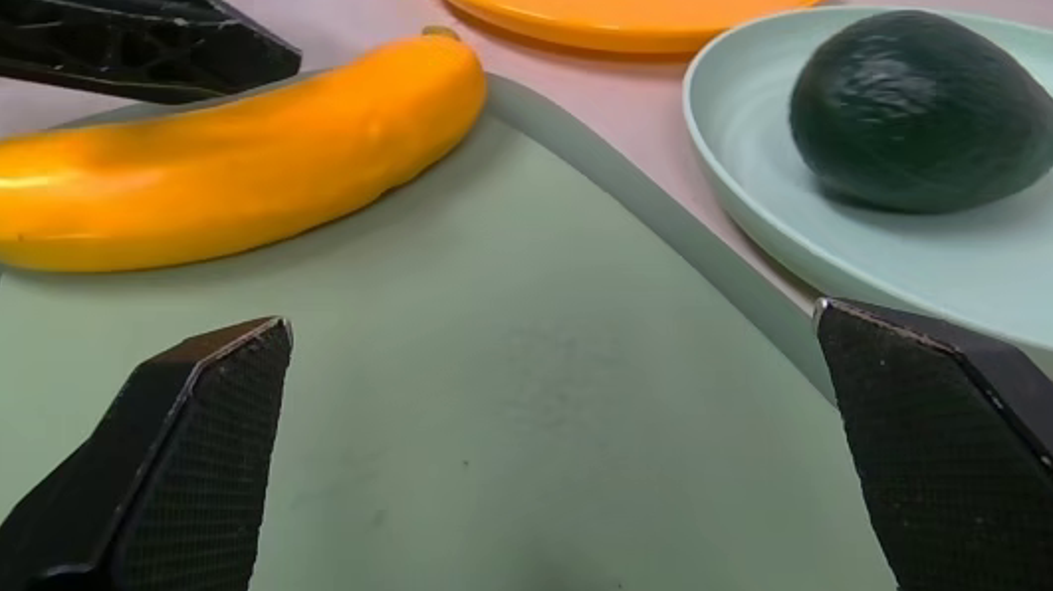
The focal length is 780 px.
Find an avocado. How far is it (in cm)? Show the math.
Pixel: (917, 118)
Endpoints: (929, 12), (929, 213)
Size in pixels = 213 - 12 = 201 px
Physical size: about 5.5 cm
Depth = focal length * physical size / size in pixels = 780 * 5.5 / 201 = 21.3 cm
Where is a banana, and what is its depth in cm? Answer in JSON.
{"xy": [234, 177], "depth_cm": 19.5}
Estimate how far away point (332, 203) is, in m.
0.208
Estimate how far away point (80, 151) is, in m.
0.188
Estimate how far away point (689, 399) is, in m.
0.182
